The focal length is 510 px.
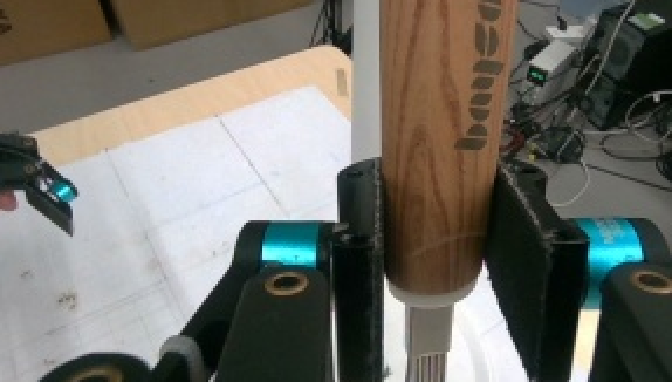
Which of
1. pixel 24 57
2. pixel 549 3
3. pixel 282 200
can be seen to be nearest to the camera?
pixel 282 200

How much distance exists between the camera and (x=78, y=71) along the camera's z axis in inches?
69.73

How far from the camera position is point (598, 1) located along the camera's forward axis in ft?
7.200

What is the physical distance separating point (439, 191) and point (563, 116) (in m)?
1.701

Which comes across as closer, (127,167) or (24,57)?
(127,167)

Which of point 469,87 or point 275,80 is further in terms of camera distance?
point 275,80

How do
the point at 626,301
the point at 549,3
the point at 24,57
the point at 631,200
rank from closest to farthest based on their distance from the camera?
the point at 626,301 < the point at 631,200 < the point at 24,57 < the point at 549,3

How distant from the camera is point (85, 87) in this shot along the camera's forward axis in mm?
1713

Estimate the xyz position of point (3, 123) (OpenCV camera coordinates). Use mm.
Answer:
(-978, -202, 1592)

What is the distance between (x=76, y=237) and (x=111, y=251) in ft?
0.136

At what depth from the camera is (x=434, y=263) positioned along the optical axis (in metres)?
0.097

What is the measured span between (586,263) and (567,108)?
173.8 centimetres

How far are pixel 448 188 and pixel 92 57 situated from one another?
199.1 centimetres

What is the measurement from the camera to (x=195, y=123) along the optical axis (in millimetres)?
624

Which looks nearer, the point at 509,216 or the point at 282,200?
the point at 509,216

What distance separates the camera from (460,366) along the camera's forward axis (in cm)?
40.1

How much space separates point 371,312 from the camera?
0.256 ft

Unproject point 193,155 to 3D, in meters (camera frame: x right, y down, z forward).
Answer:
(-0.158, -0.039, 0.585)

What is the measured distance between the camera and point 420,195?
0.092 m

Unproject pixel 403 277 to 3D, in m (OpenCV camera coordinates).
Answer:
(0.014, 0.017, 0.100)

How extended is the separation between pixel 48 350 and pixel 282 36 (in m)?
1.668

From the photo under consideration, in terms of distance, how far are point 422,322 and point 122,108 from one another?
64.7 centimetres

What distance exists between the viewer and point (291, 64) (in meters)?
0.737
